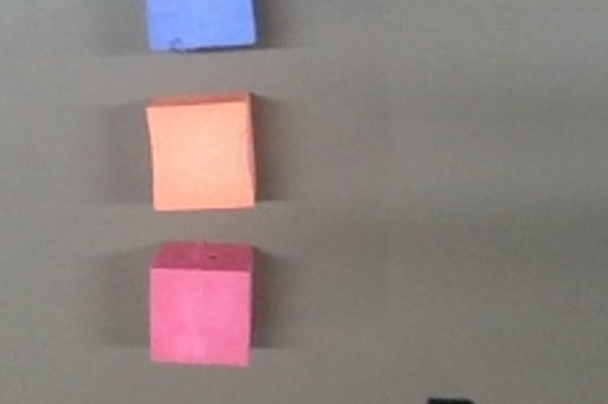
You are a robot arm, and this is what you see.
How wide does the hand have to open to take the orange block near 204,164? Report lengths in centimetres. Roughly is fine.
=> About 6 cm
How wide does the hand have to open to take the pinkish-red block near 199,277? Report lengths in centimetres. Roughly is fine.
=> About 6 cm
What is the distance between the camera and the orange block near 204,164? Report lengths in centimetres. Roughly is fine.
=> About 58 cm
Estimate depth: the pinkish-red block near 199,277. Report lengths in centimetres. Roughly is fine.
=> About 58 cm
